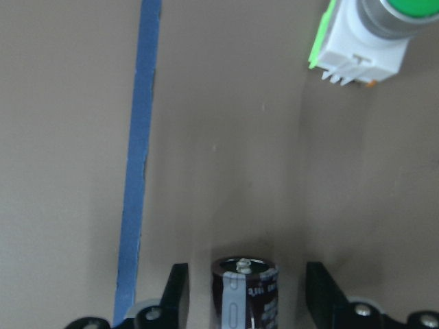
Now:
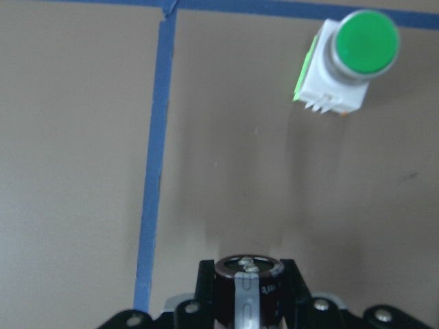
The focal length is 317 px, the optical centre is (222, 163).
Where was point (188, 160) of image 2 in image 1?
[180, 142]
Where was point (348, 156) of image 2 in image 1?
[373, 137]
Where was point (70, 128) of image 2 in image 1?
[34, 104]
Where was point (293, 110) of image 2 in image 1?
[308, 81]
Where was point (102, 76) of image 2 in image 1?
[73, 39]
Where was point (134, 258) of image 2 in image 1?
[113, 262]
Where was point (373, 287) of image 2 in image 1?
[402, 293]
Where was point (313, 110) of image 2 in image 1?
[332, 81]
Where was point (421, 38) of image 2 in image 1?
out of view
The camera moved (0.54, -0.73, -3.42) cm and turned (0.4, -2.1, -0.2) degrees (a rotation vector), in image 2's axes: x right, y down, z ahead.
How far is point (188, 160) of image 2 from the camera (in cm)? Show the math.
Match in image 1: (180, 142)
Lens distortion: small
Without the rotation = (180, 142) rotated by (-0.4, 2.1, 0.2) degrees = (192, 144)
Disparity in y = 144 - 160 = -16 px
Pixels from centre = 144 - 163 = -19 px
Depth = (focal length · move down - pixels from centre · move ahead) / disparity = (317 · (-0.73) - (-19) · (-3.42)) / (-16) = (-231.41 - 64.98) / (-16) = -296.39 / (-16) = 18.5 cm
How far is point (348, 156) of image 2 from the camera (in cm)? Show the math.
Match in image 1: (373, 137)
Lens distortion: small
Without the rotation = (373, 137) rotated by (-0.4, 2.1, 0.2) degrees = (388, 139)
Disparity in x = 388 - 348 = 40 px
Pixels from centre = 388 - 222 = 166 px
Depth = (focal length · move right - pixels from centre · move ahead) / disparity = (317 · 0.54 - 166 · (-3.42)) / 40 = (171.18 - (-567.72)) / 40 = 738.9 / 40 = 18.5 cm
